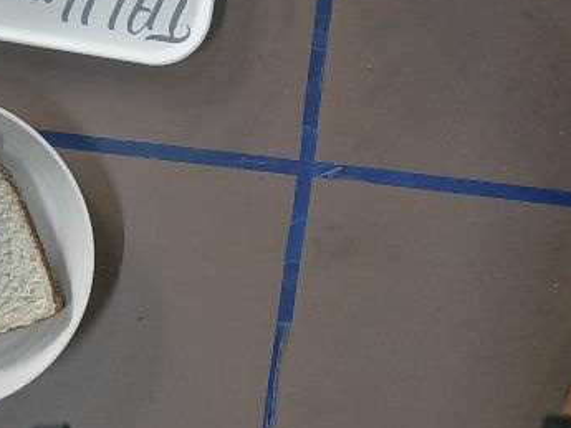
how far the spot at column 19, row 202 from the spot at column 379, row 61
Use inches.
9.6 in

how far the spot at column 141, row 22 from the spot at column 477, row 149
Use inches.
9.1 in

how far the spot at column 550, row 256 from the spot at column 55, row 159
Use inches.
12.7 in

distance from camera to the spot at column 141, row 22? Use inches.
18.5 in

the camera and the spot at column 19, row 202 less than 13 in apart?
no

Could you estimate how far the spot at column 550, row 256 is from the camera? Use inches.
20.3 in

